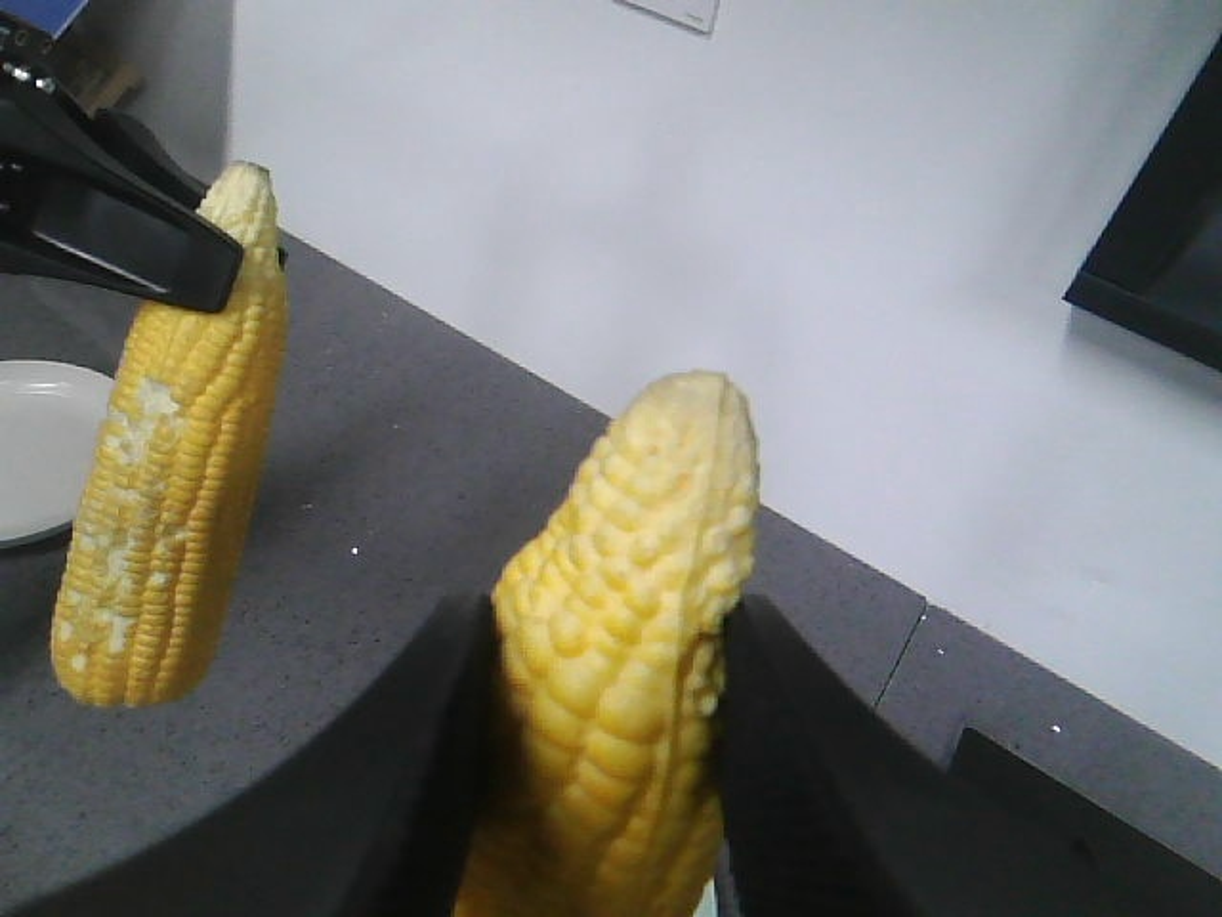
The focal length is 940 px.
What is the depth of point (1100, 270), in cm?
54.2
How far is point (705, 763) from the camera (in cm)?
7.9
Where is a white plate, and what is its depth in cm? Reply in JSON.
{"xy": [52, 402], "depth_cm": 73.9}
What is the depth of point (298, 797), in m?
0.072
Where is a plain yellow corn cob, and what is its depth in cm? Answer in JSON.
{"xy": [159, 530], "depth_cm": 29.5}
